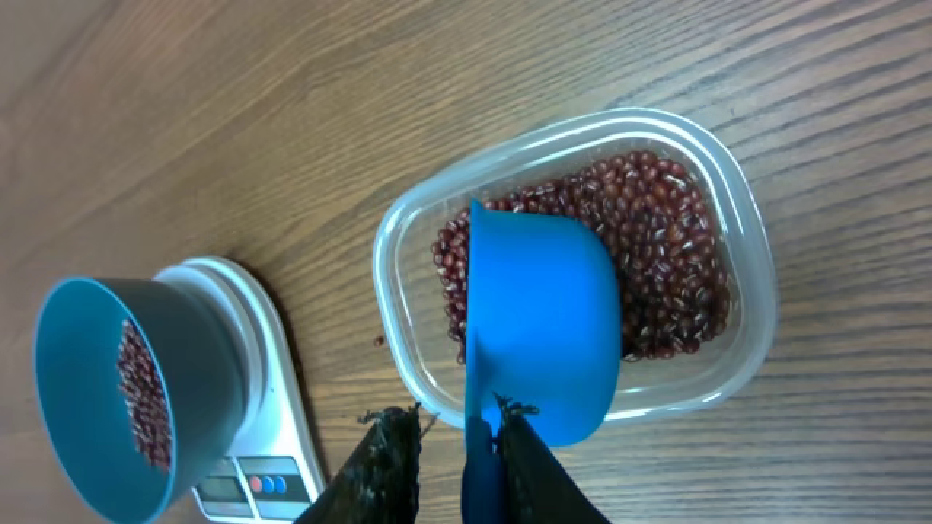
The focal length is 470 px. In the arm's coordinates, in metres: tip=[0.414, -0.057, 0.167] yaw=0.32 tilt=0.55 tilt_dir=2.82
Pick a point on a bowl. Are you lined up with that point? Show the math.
Bowl: at (124, 486)
Spot straight below the gripper: (607, 294)
Gap right in the image ≈ -0.318 m
Gap up in the image ≈ -0.158 m
Image right, in the arm's axes = (cos(yaw), sin(yaw)) = (cos(0.32), sin(0.32)) = (0.949, 0.315)
Image up, in the arm's axes = (-sin(yaw), cos(yaw)) = (-0.315, 0.949)
Move = gap right · image right + gap up · image up = -0.318 · (0.949, 0.315) + (-0.158) · (-0.315, 0.949) = (-0.252, -0.250) m
Target = tip + move = (0.414, -0.057) + (-0.252, -0.250) = (0.162, -0.307) m
Distance to move = √((-0.252)² + (-0.250)²) = 0.355 m
Lined up (within 0.02 m)? 0.355 ≥ 0.02, so no
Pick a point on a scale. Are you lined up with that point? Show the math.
Scale: at (264, 485)
Spot straight below the gripper: (607, 294)
Gap right in the image ≈ -0.250 m
Gap up in the image ≈ -0.173 m
Image right, in the arm's axes = (cos(yaw), sin(yaw)) = (cos(0.32), sin(0.32)) = (0.949, 0.315)
Image up, in the arm's axes = (-sin(yaw), cos(yaw)) = (-0.315, 0.949)
Move = gap right · image right + gap up · image up = -0.250 · (0.949, 0.315) + (-0.173) · (-0.315, 0.949) = (-0.183, -0.243) m
Target = tip + move = (0.414, -0.057) + (-0.183, -0.243) = (0.231, -0.300) m
Distance to move = √((-0.183)² + (-0.243)²) = 0.304 m
Lined up (within 0.02 m)? 0.304 ≥ 0.02, so no
